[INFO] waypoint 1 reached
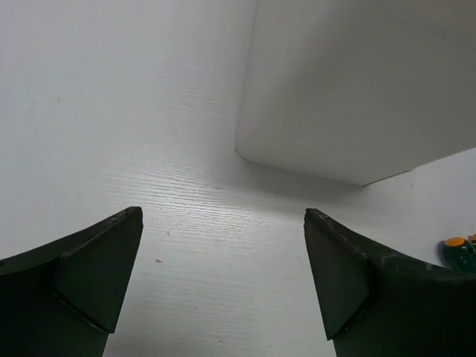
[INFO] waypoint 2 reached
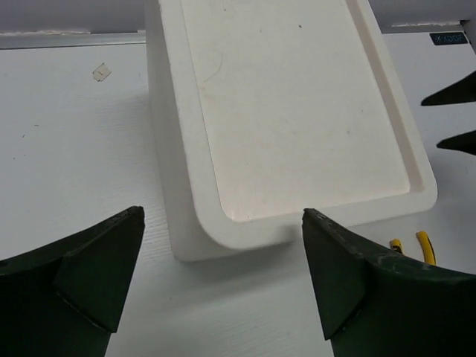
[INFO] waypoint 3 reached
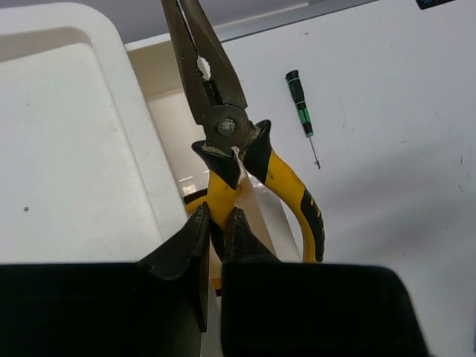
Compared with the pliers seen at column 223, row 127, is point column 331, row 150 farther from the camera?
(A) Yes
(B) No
(A)
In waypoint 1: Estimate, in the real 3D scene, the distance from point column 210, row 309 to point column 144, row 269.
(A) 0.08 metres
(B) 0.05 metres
(A)
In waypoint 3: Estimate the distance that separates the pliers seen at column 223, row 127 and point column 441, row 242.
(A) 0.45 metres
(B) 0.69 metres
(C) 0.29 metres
(A)
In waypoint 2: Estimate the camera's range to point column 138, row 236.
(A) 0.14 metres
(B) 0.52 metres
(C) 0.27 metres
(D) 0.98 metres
(A)
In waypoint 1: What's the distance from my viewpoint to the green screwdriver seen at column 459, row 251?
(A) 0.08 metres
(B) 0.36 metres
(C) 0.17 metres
(B)
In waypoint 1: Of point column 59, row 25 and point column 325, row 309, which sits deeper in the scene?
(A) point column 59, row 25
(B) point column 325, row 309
(A)
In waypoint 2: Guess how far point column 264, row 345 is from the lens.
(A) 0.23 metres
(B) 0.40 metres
(B)
